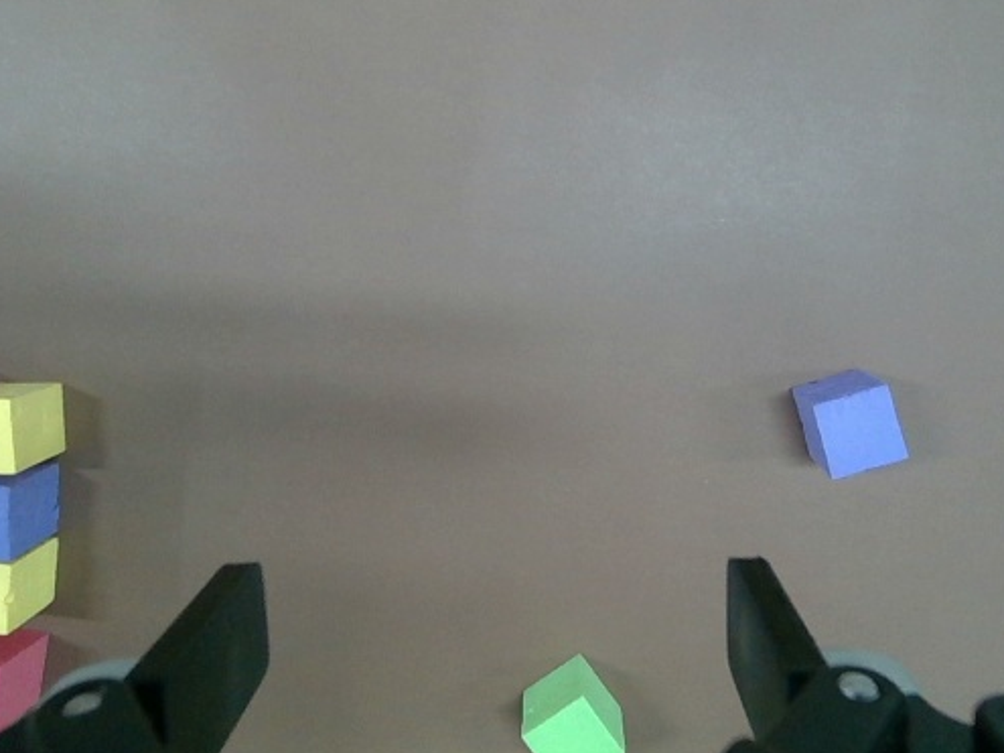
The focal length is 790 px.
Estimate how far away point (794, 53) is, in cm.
61.5
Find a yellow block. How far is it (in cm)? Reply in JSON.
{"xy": [3, 429], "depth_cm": 59.4}
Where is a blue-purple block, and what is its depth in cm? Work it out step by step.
Position in the image: (854, 435)
Edges: (836, 376), (864, 469)
Apparent size = √((864 - 836)² + (469 - 376)²) = 97 px
Physical size ≈ 7.4 cm
Depth = focal length · physical size / apparent size = 790 · 7.4 / 97 = 60.3 cm
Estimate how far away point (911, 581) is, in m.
0.647
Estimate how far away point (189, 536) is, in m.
0.666
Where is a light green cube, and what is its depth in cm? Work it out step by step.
Position in the image: (570, 709)
Edges: (524, 710), (619, 710)
Apparent size = 619 - 524 = 95 px
Physical size ≈ 7.9 cm
Depth = focal length · physical size / apparent size = 790 · 7.9 / 95 = 65.7 cm
